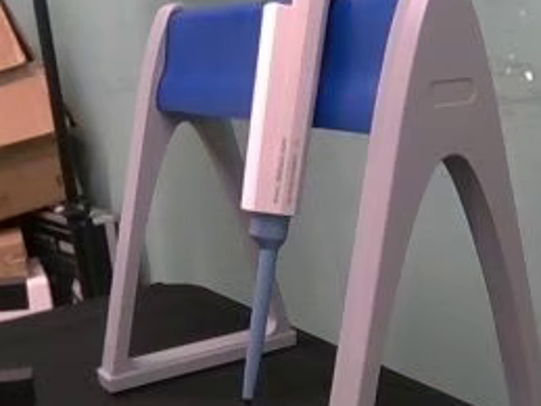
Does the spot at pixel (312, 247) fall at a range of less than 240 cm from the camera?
Yes

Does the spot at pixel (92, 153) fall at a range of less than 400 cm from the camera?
Yes

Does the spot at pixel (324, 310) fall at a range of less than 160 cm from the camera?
Yes

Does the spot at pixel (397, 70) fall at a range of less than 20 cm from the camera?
No

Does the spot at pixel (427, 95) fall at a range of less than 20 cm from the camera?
No

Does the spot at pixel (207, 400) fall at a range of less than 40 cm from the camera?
No

